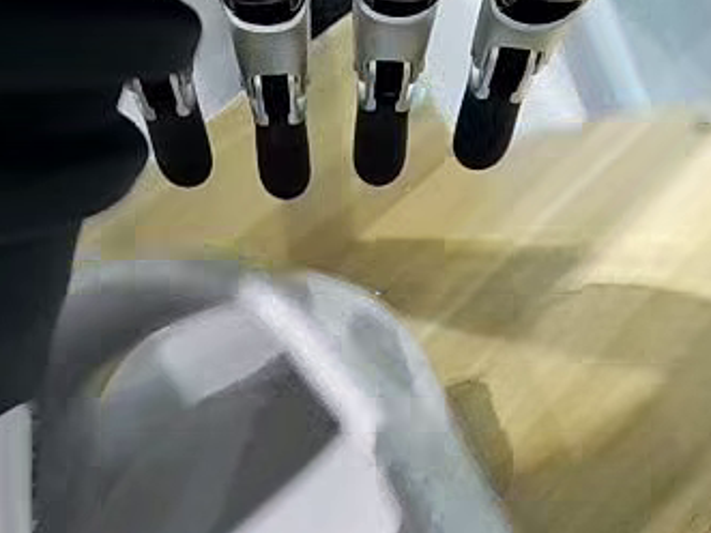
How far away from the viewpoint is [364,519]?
0.473 feet

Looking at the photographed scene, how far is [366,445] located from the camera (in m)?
0.111

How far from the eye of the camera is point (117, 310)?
15.0 cm

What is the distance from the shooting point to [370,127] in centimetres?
17.2

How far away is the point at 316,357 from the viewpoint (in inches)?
4.57

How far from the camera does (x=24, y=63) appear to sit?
51 millimetres

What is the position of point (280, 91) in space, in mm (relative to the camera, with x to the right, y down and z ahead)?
(-17, -40, 159)

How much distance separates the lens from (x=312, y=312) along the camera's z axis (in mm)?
124

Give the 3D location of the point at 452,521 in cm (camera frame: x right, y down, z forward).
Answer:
(1.5, 3.9, 10.3)

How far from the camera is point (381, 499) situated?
0.460 ft

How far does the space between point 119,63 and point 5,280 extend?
21mm

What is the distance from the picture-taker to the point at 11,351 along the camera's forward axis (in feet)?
0.200

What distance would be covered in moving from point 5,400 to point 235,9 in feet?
0.324

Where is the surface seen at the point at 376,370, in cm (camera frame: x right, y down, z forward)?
(0.4, 1.9, 12.1)
